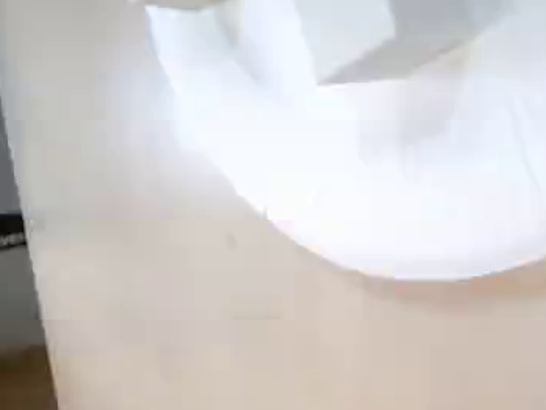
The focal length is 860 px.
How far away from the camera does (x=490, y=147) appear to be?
6.25 inches

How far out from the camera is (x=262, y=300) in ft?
0.81

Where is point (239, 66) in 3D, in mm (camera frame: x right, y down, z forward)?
(-9, -37, 226)

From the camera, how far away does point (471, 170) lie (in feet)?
0.54

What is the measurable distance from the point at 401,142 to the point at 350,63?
3.1 cm

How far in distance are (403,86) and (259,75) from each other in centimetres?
5.4

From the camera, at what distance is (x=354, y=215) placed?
0.640 feet

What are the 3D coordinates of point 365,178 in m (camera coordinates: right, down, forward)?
(0.021, -0.006, 0.190)

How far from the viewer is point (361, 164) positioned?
191 mm

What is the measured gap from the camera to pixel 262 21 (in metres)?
0.21

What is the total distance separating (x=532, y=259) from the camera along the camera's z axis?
6.11 inches

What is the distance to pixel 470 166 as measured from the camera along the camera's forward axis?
16.4 centimetres

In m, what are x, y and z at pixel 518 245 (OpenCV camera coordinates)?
(0.046, 0.007, 0.157)

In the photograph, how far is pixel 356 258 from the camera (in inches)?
7.74
